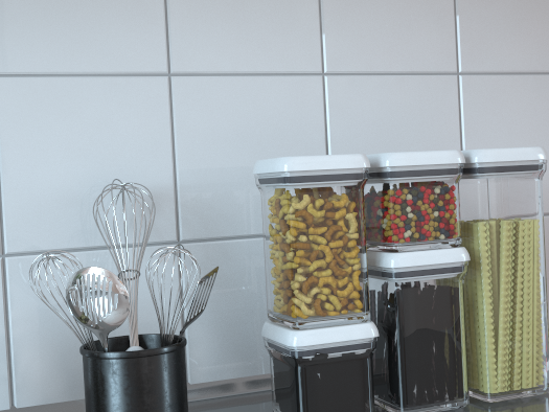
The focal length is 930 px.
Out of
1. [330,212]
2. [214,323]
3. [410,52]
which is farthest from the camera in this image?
[410,52]

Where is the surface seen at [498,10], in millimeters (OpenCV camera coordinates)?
(289, -252, 1186)

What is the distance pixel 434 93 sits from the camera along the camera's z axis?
115 centimetres

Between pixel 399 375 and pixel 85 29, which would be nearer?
pixel 399 375

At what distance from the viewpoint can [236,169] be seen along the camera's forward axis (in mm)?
1060

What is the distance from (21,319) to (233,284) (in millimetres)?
234

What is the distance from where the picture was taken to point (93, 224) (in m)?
1.00

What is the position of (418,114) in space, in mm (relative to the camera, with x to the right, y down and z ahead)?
(179, -114, 1144)

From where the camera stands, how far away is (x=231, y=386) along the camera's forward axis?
3.46 ft

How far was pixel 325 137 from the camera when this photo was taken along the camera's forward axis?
110 centimetres

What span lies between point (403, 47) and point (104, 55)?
14.5 inches

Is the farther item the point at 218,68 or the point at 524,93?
the point at 524,93

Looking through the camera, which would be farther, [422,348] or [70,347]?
[70,347]

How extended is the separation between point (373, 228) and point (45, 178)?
0.35m

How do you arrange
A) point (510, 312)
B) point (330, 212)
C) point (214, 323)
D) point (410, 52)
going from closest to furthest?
point (330, 212) < point (510, 312) < point (214, 323) < point (410, 52)

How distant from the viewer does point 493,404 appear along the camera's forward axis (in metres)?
0.94

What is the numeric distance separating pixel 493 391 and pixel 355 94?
39 centimetres

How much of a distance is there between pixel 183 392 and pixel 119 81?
0.36 metres

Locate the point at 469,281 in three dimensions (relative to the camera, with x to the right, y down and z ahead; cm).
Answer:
(20, 8, 96)

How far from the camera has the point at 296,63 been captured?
1087mm

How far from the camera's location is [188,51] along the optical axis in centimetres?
104

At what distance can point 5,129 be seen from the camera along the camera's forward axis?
973mm

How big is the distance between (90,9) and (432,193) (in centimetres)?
42
